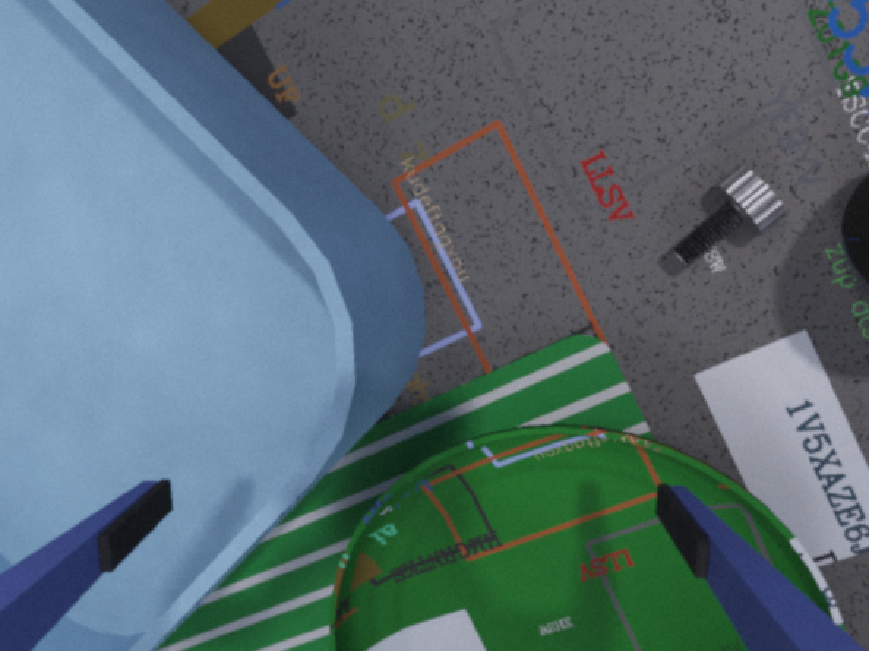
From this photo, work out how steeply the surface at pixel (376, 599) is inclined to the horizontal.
~27 deg.

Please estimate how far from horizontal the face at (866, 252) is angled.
~86 deg.

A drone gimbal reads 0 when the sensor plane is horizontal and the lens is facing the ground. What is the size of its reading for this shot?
~18 deg.

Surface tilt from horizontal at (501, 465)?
~23 deg.

